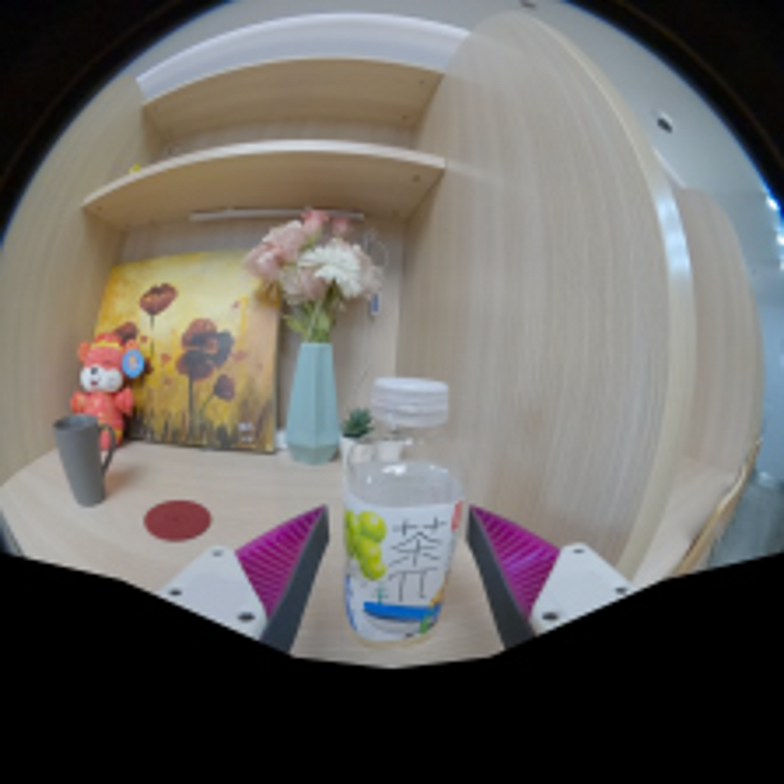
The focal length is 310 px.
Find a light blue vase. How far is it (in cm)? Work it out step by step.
Position in the image: (313, 425)
Endpoints: (313, 344), (313, 463)
Apparent span = 463 - 344 = 119 px
Real span ≈ 19.5 cm
Distance from the camera = focal length × real span / apparent span = 310 × 19.5 / 119 = 50.8 cm
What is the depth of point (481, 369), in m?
0.30
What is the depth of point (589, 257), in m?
0.15
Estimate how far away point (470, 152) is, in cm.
29.1
